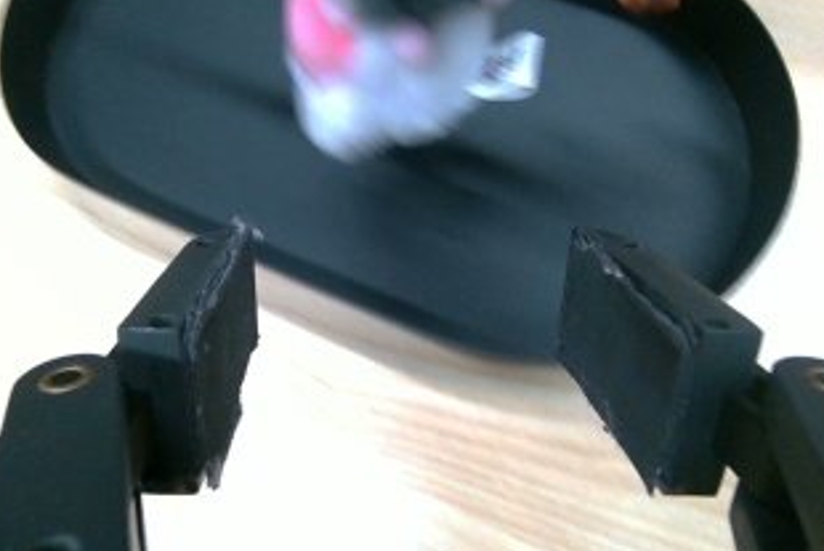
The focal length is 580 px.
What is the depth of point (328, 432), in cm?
20.0
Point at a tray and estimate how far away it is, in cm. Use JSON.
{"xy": [134, 129], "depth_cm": 24.3}
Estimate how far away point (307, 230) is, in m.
0.218
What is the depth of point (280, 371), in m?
0.208
